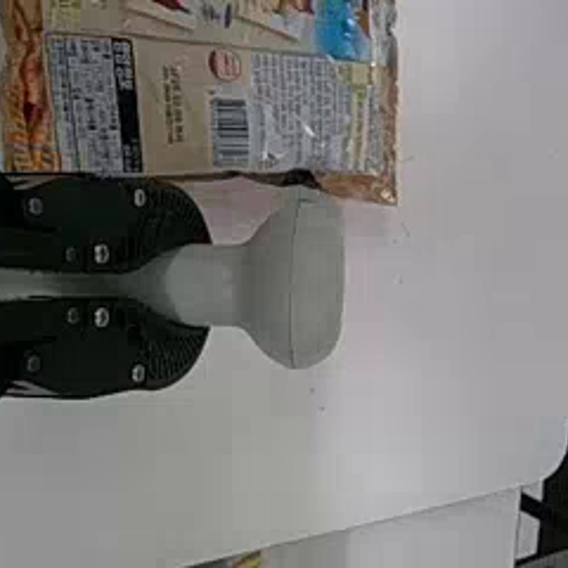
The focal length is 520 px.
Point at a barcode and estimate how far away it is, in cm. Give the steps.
Location: (230, 126)
Edges: (230, 100), (230, 166)
Size in pixels = 166 - 100 = 66 px
True size ~ 3.2 cm
Distance = focal length * true size / size in pixels = 520 * 3.2 / 66 = 25.2 cm
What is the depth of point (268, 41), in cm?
25.7
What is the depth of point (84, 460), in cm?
27.9
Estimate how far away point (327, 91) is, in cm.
27.6
